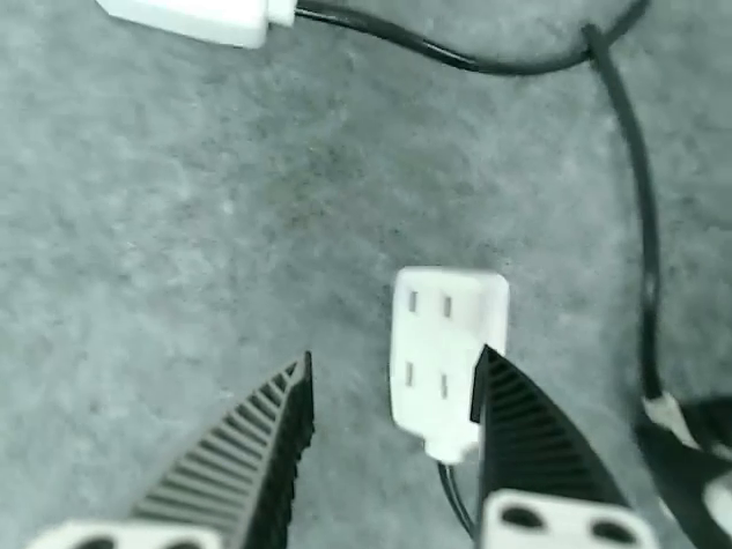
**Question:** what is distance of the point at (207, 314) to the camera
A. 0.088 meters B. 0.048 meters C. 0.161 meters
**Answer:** C.

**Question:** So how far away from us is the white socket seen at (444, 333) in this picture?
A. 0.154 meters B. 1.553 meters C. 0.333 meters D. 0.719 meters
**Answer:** A.

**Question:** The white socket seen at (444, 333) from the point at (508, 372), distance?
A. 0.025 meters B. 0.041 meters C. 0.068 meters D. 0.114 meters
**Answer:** B.

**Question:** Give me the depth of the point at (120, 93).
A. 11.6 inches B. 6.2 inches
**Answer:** B.

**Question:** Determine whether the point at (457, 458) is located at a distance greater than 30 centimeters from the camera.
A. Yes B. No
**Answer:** B.

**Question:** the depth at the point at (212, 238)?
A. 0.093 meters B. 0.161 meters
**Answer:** B.

